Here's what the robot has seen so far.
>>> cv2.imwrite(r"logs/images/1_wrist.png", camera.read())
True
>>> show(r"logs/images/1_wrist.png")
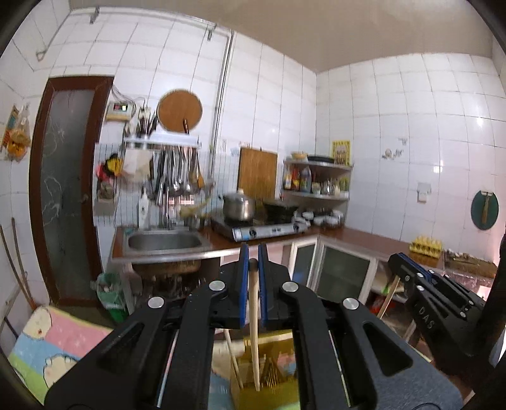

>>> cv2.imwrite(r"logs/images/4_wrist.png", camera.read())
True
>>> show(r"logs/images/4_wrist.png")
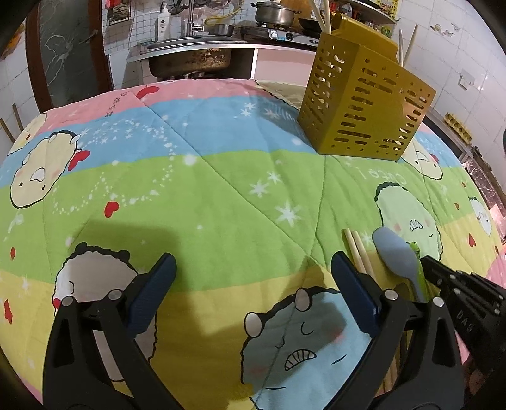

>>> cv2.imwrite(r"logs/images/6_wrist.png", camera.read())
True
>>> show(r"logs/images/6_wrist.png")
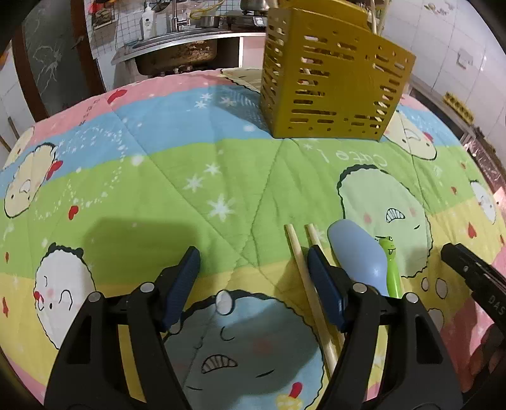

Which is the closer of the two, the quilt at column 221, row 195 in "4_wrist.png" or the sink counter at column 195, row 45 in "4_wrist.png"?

The closer one is the quilt.

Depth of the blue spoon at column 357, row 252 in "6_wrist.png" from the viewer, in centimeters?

The depth is 11 centimetres.

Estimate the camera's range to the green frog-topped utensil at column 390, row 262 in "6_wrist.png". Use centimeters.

The green frog-topped utensil at column 390, row 262 in "6_wrist.png" sits about 11 centimetres away.

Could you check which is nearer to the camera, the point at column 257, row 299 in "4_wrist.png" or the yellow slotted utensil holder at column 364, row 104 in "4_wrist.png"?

Going with the point at column 257, row 299 in "4_wrist.png".

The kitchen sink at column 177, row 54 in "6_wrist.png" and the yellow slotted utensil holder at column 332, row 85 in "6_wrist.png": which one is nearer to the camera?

Looks like the yellow slotted utensil holder.

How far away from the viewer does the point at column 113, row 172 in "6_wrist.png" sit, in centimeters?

The point at column 113, row 172 in "6_wrist.png" sits about 15 centimetres away.

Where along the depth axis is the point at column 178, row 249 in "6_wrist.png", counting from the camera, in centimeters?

Depth: 12 centimetres.

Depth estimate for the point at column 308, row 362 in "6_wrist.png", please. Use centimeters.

Looks like 8 centimetres.

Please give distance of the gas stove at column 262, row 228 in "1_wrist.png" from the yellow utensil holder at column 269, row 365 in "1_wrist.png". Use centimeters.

Estimated: 106 centimetres.

